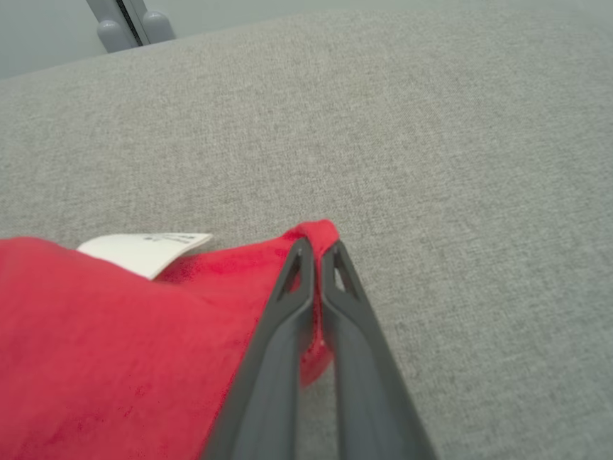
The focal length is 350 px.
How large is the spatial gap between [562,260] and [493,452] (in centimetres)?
7.0

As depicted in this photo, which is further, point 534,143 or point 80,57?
point 80,57

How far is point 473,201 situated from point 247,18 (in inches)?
21.52

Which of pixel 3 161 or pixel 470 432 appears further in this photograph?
pixel 3 161

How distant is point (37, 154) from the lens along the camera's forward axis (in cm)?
17.3

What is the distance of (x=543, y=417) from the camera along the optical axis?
10.0cm

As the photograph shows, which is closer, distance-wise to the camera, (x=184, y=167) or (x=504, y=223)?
(x=504, y=223)

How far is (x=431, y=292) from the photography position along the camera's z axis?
121 mm

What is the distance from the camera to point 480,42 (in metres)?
0.20

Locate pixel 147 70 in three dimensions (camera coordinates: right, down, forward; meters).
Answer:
(-0.100, -0.100, 0.215)

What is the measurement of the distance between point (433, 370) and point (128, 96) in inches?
8.00

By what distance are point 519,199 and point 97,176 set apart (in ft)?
0.60

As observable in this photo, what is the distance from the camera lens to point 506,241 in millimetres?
130

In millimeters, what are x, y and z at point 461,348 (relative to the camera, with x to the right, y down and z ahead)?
(49, 37, 111)

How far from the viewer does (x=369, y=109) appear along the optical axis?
0.17m

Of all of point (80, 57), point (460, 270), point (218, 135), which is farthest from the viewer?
point (80, 57)

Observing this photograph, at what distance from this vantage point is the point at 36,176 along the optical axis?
0.16 meters

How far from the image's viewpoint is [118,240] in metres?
0.13

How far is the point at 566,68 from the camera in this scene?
0.19 meters

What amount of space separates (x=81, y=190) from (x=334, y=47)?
0.522 feet

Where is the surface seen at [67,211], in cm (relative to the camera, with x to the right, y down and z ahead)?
(-10.4, -0.8, 15.0)

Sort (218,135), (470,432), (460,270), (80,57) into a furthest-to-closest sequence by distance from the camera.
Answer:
(80,57) > (218,135) > (460,270) > (470,432)

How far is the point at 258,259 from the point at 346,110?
9.1 cm
